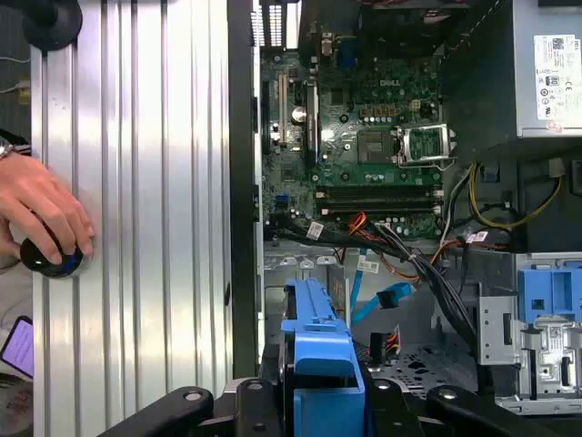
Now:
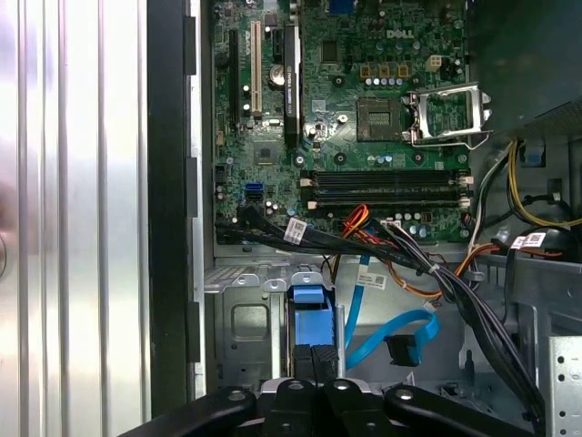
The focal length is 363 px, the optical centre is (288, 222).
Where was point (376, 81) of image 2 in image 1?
[372, 119]
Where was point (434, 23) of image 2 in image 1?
[415, 75]
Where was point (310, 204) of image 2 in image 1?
[323, 211]
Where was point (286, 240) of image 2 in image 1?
[308, 237]
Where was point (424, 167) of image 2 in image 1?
[407, 182]
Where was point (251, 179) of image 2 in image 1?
[279, 192]
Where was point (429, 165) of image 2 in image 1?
[412, 181]
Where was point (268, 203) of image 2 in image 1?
[292, 210]
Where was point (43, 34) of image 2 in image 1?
[119, 81]
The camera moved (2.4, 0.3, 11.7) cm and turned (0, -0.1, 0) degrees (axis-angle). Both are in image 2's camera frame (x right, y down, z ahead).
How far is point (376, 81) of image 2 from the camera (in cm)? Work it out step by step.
Match in image 1: (372, 119)
Lens distortion: small
Corrected for the turn = (372, 119) rotated by (0, 0.1, 0) degrees = (373, 119)
Parallax in y = 119 - 81 = 38 px
Pixels from centre = 119 - 222 = -103 px
Depth = (focal length × move down - pixels from centre × move ahead) / parallax = (363 × 0.3 - (-103) × 11.7) / 38 = (108.9 - (-1205.1)) / 38 = 1314 / 38 = 34.6 cm
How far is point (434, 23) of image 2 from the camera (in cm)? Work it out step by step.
Match in image 1: (415, 75)
Lens distortion: small
Corrected for the turn = (415, 75) rotated by (0, 0.1, 0) degrees = (416, 75)
Parallax in y = 75 - 23 = 52 px
Pixels from centre = 75 - 222 = -147 px
Depth = (focal length × move down - pixels from centre × move ahead) / parallax = (363 × 0.3 - (-147) × 11.7) / 52 = (108.9 - (-1719.9)) / 52 = 1828.8 / 52 = 35.2 cm
